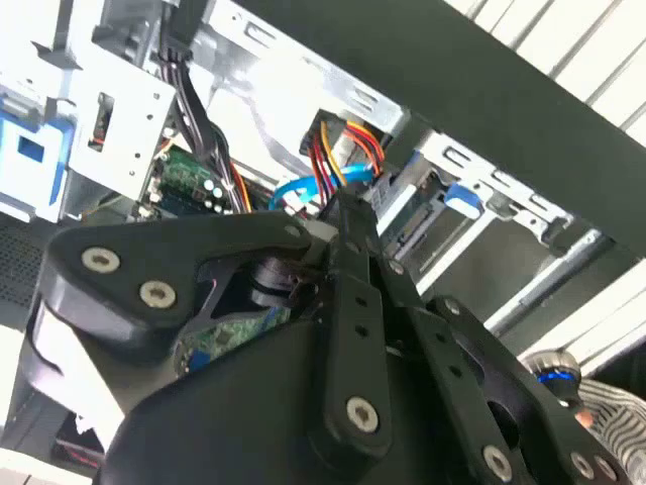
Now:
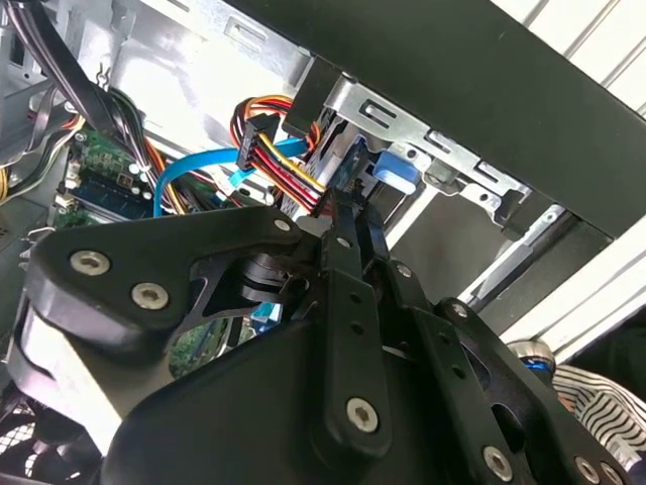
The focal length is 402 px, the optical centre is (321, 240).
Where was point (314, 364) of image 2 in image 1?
on the gripper
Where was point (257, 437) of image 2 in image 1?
on the gripper
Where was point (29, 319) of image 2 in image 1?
on the gripper
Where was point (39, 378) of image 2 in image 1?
on the gripper
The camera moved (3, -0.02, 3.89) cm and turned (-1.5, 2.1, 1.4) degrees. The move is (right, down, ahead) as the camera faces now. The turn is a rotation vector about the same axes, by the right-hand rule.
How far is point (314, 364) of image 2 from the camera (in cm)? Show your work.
In image 1: it moves with the camera, so can't triangulate
Estimated depth ≈ 7.4 cm
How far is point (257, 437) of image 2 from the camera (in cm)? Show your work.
In image 1: it moves with the camera, so can't triangulate
Estimated depth ≈ 6.0 cm
